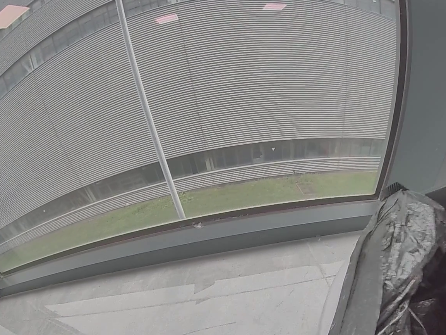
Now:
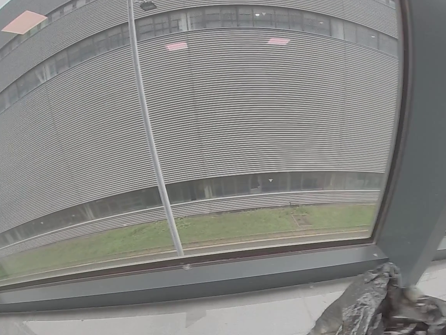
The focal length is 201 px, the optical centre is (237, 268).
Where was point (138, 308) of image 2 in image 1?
[153, 268]
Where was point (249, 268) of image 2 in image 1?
[258, 223]
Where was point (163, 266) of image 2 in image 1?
[175, 227]
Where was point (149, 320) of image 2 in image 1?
[166, 278]
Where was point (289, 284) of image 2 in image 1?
[297, 237]
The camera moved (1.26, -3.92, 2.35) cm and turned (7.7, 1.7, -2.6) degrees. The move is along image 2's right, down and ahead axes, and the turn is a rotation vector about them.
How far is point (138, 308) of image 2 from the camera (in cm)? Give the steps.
In image 1: (153, 268)
Lens distortion: too large to triangulate
Estimated depth ≈ 43.1 cm
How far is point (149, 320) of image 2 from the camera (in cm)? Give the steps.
In image 1: (166, 278)
Lens distortion: too large to triangulate
Estimated depth ≈ 40.6 cm
